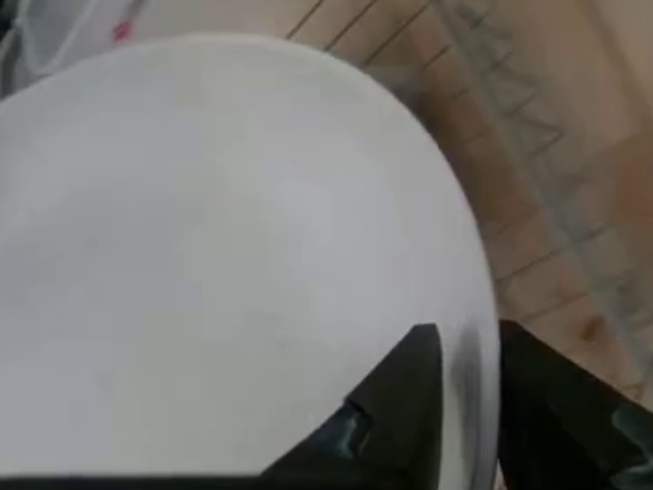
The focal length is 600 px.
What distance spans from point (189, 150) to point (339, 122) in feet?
0.16

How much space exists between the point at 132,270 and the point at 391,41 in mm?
279

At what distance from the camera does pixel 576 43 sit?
31.4 cm

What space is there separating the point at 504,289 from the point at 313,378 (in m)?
0.25

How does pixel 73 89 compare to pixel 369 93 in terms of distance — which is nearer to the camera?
pixel 369 93

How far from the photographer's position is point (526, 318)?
14.08 inches

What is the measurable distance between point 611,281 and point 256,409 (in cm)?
24.8

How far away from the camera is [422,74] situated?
1.248ft

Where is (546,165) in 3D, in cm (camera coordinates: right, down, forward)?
(12.7, -4.6, 33.5)

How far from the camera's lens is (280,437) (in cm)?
13.9

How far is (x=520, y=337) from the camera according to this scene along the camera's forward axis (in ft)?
0.30

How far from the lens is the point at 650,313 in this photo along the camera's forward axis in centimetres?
30.8

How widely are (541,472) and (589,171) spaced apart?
0.28 meters

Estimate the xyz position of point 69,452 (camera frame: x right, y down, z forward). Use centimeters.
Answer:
(-6.6, 5.4, 16.3)

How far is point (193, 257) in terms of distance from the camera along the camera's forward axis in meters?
0.16

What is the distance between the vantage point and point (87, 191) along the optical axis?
17.5 centimetres

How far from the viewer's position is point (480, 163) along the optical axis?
1.191 feet

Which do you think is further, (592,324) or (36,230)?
(592,324)

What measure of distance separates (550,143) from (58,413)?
277 mm

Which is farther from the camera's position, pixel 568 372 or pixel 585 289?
pixel 585 289

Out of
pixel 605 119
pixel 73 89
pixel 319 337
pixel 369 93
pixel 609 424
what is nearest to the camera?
pixel 609 424

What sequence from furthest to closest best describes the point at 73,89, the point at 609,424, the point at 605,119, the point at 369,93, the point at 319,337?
the point at 605,119, the point at 73,89, the point at 319,337, the point at 369,93, the point at 609,424

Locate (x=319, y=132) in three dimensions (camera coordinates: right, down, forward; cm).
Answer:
(-0.1, -2.5, 13.7)
